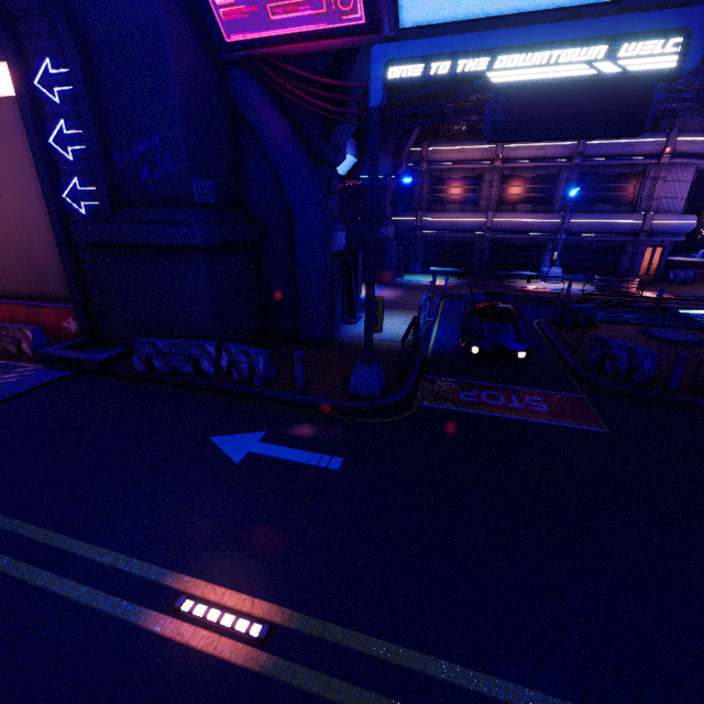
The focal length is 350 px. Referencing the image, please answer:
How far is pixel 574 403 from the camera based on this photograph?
908 cm

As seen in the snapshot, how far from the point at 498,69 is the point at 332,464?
25.5ft

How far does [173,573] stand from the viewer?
4625 mm

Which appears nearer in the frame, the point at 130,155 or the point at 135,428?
the point at 135,428

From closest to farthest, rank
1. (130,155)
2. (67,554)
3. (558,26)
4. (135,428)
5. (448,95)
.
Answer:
(67,554)
(558,26)
(135,428)
(130,155)
(448,95)

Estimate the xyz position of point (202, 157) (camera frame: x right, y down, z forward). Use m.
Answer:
(-4.17, -5.43, 9.84)

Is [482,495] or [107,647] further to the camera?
[482,495]

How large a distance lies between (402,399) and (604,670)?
5784 mm

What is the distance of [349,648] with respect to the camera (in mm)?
3844

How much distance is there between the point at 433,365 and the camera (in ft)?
37.1

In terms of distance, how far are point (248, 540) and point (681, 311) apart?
75.9 feet

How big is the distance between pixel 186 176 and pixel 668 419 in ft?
44.4

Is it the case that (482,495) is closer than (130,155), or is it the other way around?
(482,495)

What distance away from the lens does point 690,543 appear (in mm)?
5141

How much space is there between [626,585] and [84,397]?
11521 mm

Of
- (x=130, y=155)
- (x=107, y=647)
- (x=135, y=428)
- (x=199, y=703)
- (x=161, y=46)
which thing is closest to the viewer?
(x=199, y=703)

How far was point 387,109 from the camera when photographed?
2214cm

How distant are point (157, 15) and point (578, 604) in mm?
13647

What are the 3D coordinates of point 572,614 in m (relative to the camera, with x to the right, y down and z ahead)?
(2.63, 3.13, 4.20)

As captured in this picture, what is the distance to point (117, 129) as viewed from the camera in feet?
31.2

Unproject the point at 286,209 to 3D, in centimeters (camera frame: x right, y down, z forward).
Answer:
(-213, -464, 1146)

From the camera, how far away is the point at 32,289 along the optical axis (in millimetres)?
13055

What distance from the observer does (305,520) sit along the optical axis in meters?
5.46
